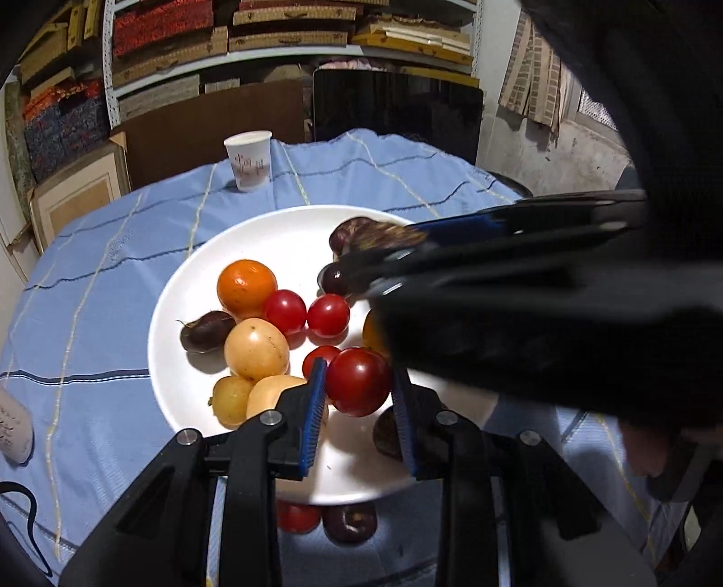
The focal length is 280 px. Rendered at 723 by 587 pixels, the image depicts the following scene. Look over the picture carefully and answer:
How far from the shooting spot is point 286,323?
6.81 inches

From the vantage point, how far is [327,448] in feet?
0.462

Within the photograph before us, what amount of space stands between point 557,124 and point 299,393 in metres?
1.552

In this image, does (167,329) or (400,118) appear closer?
(167,329)

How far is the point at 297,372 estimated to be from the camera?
0.178 m

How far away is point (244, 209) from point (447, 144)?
4.611ft

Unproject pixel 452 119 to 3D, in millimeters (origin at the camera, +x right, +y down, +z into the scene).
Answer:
(522, -982, 1242)

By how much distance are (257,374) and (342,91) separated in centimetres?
123.2

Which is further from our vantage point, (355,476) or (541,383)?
(355,476)

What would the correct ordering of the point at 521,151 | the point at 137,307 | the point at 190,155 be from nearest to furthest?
the point at 137,307 < the point at 190,155 < the point at 521,151

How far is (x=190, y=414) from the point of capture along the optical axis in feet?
0.414

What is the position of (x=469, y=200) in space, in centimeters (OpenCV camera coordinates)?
(15.4, -13.4, 34.5)

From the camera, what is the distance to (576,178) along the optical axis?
0.960m

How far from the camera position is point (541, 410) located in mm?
159

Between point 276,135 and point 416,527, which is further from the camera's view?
point 276,135

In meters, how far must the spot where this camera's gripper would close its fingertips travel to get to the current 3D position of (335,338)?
0.069

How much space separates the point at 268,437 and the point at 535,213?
128 millimetres

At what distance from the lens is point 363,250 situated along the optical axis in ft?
0.380

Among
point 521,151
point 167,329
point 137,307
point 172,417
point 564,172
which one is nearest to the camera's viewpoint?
point 172,417

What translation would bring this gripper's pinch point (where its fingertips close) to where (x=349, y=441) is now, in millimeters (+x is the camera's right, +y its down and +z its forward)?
(-5, 48, 15)

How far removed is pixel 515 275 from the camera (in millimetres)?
42

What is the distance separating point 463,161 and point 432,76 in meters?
1.060

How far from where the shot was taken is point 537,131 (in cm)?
105.3

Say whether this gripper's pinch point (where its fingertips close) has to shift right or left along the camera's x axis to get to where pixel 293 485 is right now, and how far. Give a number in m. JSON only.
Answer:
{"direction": "left", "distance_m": 0.030}

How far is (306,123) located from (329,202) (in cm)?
100.5

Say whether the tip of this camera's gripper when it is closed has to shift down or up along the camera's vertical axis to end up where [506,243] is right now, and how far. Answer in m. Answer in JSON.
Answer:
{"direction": "up", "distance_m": 0.047}

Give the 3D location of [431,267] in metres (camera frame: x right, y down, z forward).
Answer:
(0.018, -0.007, 0.066)
